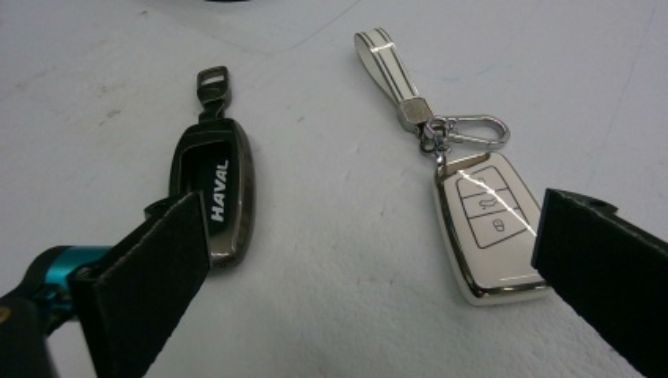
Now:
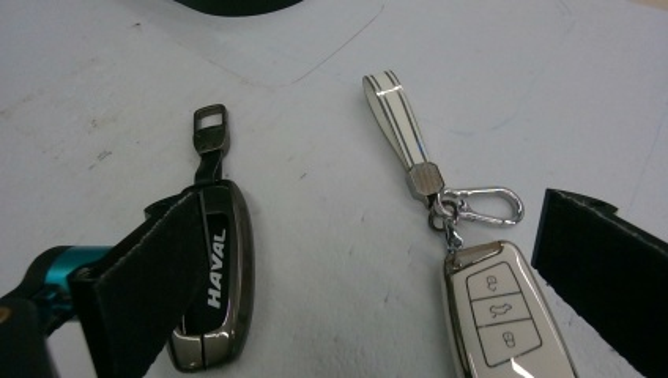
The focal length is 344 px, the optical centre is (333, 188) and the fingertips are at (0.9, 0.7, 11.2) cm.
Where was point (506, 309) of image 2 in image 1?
[495, 202]
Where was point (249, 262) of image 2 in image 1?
[251, 185]
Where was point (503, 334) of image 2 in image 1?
[493, 222]
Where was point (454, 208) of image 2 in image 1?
[443, 131]
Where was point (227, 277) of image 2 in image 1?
[230, 197]
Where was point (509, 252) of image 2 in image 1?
[496, 159]
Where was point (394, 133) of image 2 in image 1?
[385, 79]
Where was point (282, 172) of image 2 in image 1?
[281, 117]
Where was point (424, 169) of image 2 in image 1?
[413, 103]
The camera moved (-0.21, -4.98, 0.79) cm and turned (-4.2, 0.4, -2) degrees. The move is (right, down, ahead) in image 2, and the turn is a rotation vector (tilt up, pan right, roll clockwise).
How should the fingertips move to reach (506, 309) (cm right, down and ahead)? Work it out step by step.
Match in image 1: (495, 202)
Lens distortion: small
Corrected for the turn = (495, 202) rotated by (4.2, -0.4, 2) degrees = (492, 182)
Disparity in y = 182 - 309 = -127 px
Pixels from centre = 182 - 188 = -6 px
Depth = (focal length * move down - pixels from centre * move ahead) / disparity = (344 * (-4.98) - (-6) * 0.79) / (-127) = (-1713.12 - (-4.74)) / (-127) = -1708.38 / (-127) = 13.5 cm
Right of the camera = (x - centre x) * depth / focal length = (506 - 333) * 13.5 / 344 = 6.8 cm
Down from the camera = (y - centre y) * depth / focal length = (309 - 188) * 13.5 / 344 = 4.7 cm
From the fingertips = (right, down, depth) - fingertips = (6.8, 4.7, 13.5) - (0.9, 0.7, 11.2) = (5.9, 4.0, 2.3) cm
Is that point where the fingertips would close? no
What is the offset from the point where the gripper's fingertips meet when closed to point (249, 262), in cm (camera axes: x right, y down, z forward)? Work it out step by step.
Match in image 1: (251, 185)
Lens distortion: small
Corrected for the turn = (251, 185) rotated by (4.2, -0.4, 2) degrees = (249, 157)
Disparity in y = 157 - 262 = -105 px
Pixels from centre = 157 - 188 = -31 px
Depth = (focal length * move down - pixels from centre * move ahead) / disparity = (344 * (-4.98) - (-31) * 0.79) / (-105) = (-1713.12 - (-24.49)) / (-105) = -1688.63 / (-105) = 16.1 cm
Right of the camera = (x - centre x) * depth / focal length = (249 - 333) * 16.1 / 344 = -3.9 cm
Down from the camera = (y - centre y) * depth / focal length = (262 - 188) * 16.1 / 344 = 3.5 cm
From the fingertips = (right, down, depth) - fingertips = (-3.9, 3.5, 16.1) - (0.9, 0.7, 11.2) = (-4.8, 2.8, 4.9) cm
Is that point where the fingertips would close? no
